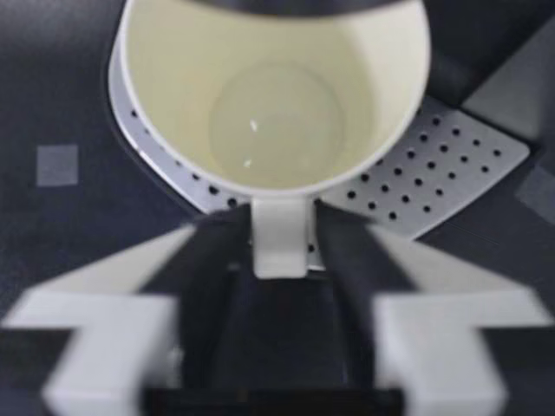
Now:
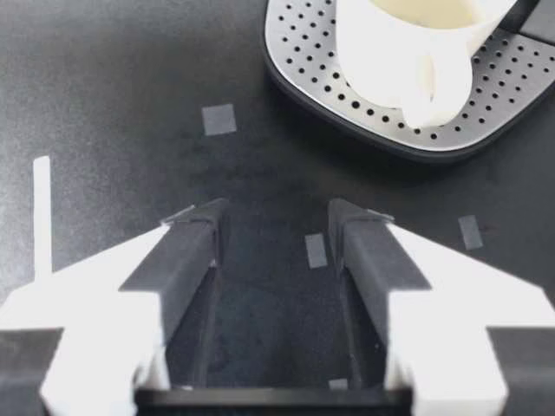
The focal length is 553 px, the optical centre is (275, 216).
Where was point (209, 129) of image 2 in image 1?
[42, 178]
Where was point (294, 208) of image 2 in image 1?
hidden
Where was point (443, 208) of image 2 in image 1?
[325, 323]
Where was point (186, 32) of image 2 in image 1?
[32, 34]
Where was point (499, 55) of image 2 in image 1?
[427, 139]
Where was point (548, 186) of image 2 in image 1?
hidden
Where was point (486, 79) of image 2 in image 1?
[401, 170]
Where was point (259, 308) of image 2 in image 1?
out of view
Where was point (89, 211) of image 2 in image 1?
out of view
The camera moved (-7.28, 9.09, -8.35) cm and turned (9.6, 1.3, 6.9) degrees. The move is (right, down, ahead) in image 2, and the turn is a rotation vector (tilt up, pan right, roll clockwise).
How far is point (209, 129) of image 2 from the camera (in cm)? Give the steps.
In image 1: (42, 178)
Lens distortion: small
Without the rotation = (42, 178) rotated by (-9.6, -1.3, -6.9) degrees = (28, 300)
Parallax in x = 28 - 209 = -181 px
Pixels from centre = 28 - 275 = -247 px
Depth = (focal length · move right - pixels from centre · move ahead) / parallax = (553 · (-7.28) - (-247) · (-8.35)) / (-181) = (-4025.84 - 2062.45) / (-181) = -6088.29 / (-181) = 33.6 cm
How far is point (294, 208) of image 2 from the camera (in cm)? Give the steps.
In image 1: hidden, so can't triangulate
Depth by eye ≈ 32.2 cm
